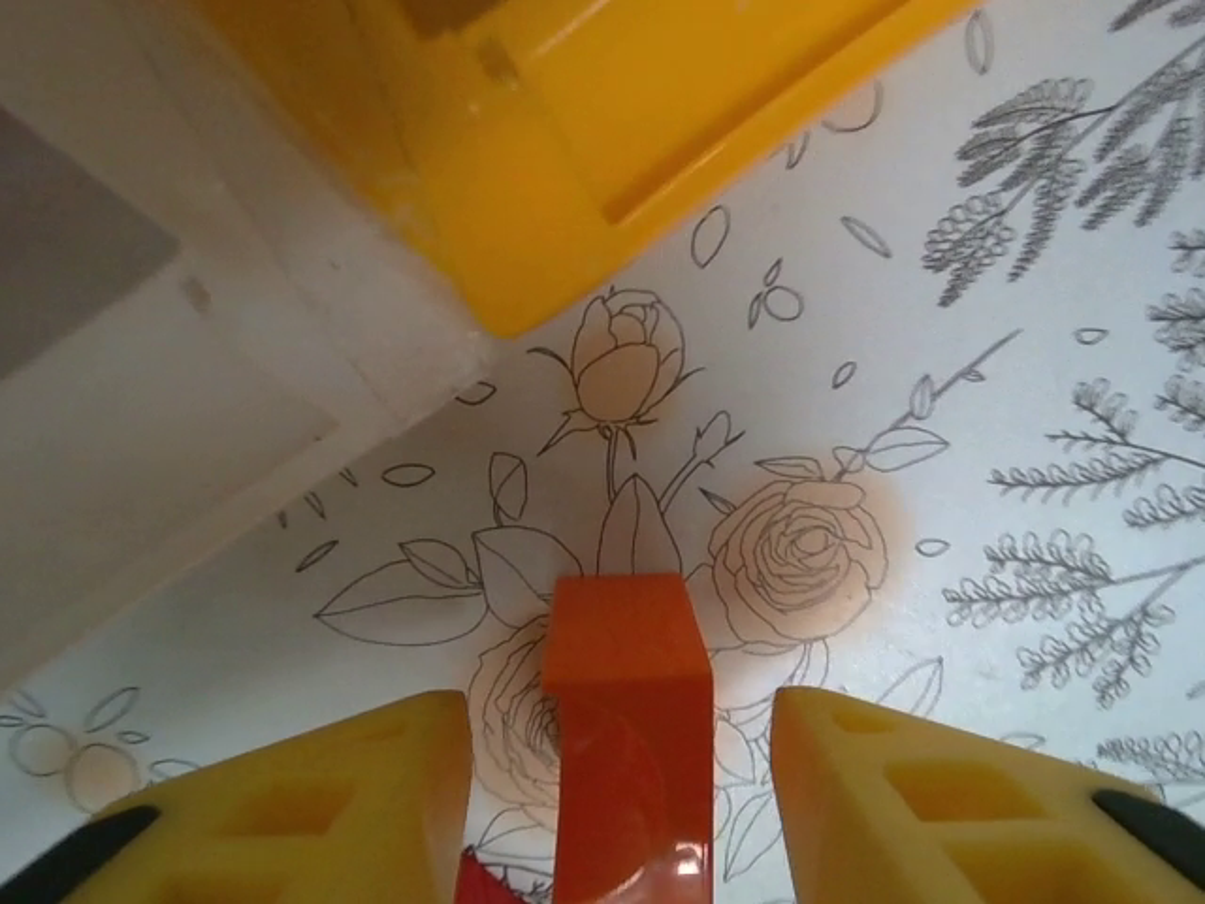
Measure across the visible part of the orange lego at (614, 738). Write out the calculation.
True size ≈ 1.7 cm
Endpoints: (558, 738), (712, 738)
Size in pixels = 712 - 558 = 154 px
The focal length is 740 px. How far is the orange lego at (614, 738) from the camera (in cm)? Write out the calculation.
Depth = focal length × true size / size in pixels = 740 × 1.7 / 154 = 8.2 cm
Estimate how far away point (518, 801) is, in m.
0.117
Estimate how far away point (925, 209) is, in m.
0.101
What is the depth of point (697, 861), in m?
0.082
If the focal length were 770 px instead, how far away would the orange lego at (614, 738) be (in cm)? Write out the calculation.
Depth = focal length × true size / size in pixels = 770 × 1.7 / 154 = 8.5 cm
